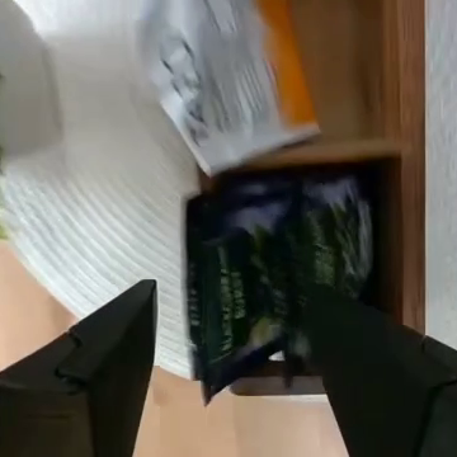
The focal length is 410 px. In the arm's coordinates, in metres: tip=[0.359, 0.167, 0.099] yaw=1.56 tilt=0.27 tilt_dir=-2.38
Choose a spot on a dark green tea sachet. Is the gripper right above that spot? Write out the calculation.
Dark green tea sachet: at (276, 273)
Where the gripper would land: (250, 276)
Error right in the picture ≈ 0.008 m
Error up in the picture ≈ 0.000 m
Picture right, in the arm's axes = (cos(yaw), sin(yaw)) = (cos(1.56), sin(1.56)) = (0.011, 1.000)
Picture up, in the arm's axes = (-sin(yaw), cos(yaw)) = (-1.000, 0.011)
Move = error right · picture right + error up · picture up = 0.008 · (0.011, 1.000) + 0.000 · (-1.000, 0.011) = (0.000, 0.008) m
New position = tip + move = (0.359, 0.167) + (0.000, 0.008) = (0.359, 0.175) m
Distance to move = √(0.000² + 0.008²) = 0.008 m
Lined up (within 0.02 m)? 0.008 < 0.02, so yes
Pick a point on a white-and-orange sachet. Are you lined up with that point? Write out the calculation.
White-and-orange sachet: at (226, 70)
Where the gripper would land: (250, 276)
Error right in the picture ≈ -0.010 m
Error up in the picture ≈ 0.068 m
Picture right, in the arm's axes = (cos(yaw), sin(yaw)) = (cos(1.56), sin(1.56)) = (0.011, 1.000)
Picture up, in the arm's axes = (-sin(yaw), cos(yaw)) = (-1.000, 0.011)
Move = error right · picture right + error up · picture up = -0.010 · (0.011, 1.000) + 0.068 · (-1.000, 0.011) = (-0.068, -0.009) m
New position = tip + move = (0.359, 0.167) + (-0.068, -0.009) = (0.291, 0.158) m
Distance to move = √((-0.068)² + (-0.009)²) = 0.069 m
Lined up (within 0.02 m)? 0.069 ≥ 0.02, so no
